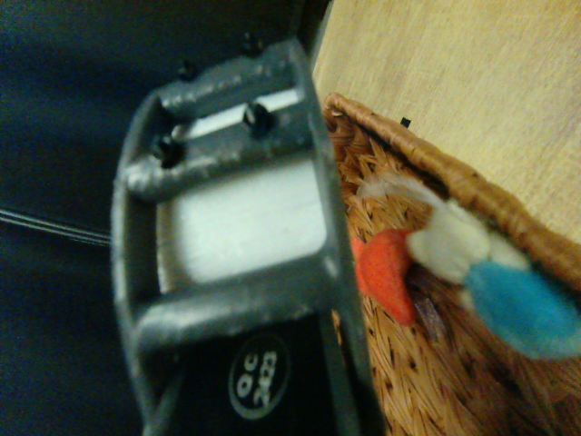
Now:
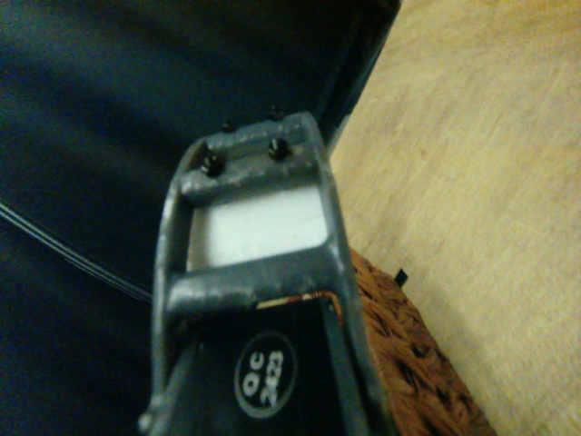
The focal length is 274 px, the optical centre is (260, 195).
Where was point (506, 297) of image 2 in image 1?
[505, 87]
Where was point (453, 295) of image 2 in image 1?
[455, 112]
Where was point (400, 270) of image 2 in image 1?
[403, 118]
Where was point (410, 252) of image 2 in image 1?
[412, 97]
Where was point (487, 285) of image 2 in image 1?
[488, 86]
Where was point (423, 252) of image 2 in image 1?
[424, 91]
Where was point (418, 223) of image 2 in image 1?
[417, 67]
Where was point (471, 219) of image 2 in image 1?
[470, 35]
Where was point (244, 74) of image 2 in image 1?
out of view
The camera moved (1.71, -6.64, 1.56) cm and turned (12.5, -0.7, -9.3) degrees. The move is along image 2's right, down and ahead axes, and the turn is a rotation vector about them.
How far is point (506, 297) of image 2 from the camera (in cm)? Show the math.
Same point in image 1: (505, 87)
Lens distortion: too large to triangulate
Depth: about 15.8 cm
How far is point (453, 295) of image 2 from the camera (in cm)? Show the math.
Same point in image 1: (455, 112)
Lens distortion: too large to triangulate
Depth: about 19.6 cm
